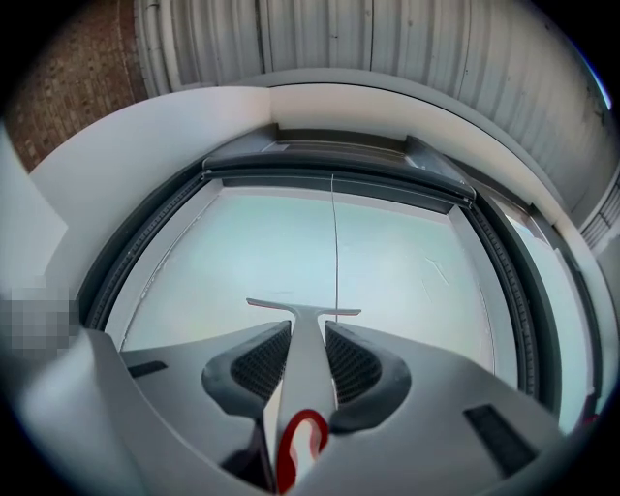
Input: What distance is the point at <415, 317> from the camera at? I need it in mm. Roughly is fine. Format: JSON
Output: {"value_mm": 192}
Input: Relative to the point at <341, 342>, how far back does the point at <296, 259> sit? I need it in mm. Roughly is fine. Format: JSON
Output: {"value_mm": 191}
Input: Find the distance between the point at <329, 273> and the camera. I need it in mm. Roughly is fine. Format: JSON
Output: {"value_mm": 250}
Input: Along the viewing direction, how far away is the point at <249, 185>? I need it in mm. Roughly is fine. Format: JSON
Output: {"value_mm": 436}
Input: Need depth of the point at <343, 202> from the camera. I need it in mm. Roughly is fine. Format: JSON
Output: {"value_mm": 377}
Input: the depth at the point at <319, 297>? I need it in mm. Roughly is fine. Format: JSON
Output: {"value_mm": 224}
